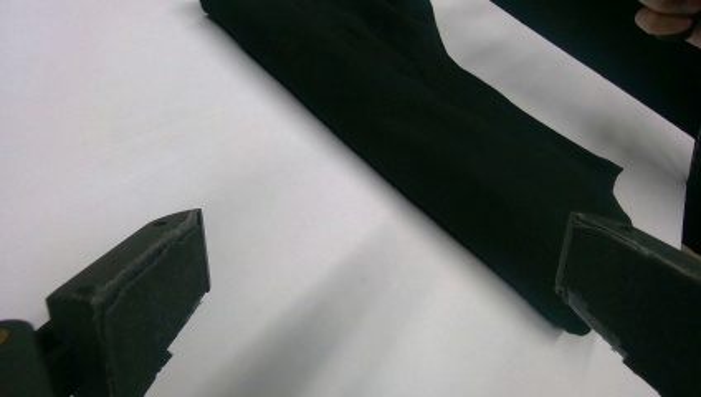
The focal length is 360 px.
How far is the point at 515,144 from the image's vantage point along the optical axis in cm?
28.7

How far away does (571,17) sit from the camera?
1.535 ft

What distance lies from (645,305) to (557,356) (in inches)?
5.90

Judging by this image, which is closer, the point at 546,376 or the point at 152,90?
the point at 546,376

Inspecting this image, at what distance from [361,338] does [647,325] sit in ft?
0.380

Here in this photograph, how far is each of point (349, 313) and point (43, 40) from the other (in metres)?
0.231

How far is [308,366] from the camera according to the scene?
14.9cm

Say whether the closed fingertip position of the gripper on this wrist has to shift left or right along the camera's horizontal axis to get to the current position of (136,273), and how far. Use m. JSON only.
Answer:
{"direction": "left", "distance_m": 0.047}

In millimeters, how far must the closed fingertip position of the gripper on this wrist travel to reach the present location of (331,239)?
80

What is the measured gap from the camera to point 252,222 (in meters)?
0.180

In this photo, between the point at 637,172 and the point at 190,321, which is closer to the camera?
the point at 190,321

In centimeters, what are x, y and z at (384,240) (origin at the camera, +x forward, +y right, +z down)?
(19.8, 2.0, 2.4)

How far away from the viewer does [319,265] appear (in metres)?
0.178

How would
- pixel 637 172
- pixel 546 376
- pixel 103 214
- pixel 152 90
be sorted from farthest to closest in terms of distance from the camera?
pixel 637 172 → pixel 152 90 → pixel 546 376 → pixel 103 214

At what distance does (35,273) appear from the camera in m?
0.138

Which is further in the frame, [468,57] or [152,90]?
[468,57]

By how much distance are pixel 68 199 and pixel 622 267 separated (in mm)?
200

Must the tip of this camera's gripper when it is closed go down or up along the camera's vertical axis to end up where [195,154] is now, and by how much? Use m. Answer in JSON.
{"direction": "up", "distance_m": 0.030}

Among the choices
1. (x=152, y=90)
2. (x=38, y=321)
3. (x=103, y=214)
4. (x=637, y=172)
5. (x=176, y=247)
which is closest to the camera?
(x=176, y=247)

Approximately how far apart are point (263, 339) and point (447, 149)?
16.1 centimetres

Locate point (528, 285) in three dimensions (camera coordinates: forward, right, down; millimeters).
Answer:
(205, 103, 51)

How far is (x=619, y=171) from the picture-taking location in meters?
0.314

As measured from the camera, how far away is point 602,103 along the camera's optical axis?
407 millimetres

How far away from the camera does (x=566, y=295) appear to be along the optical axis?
3.39 inches

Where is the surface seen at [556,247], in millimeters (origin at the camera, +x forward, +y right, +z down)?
(211, 123, 29)

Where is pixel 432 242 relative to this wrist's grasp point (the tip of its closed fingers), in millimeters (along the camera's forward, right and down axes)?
(96, 38, 19)
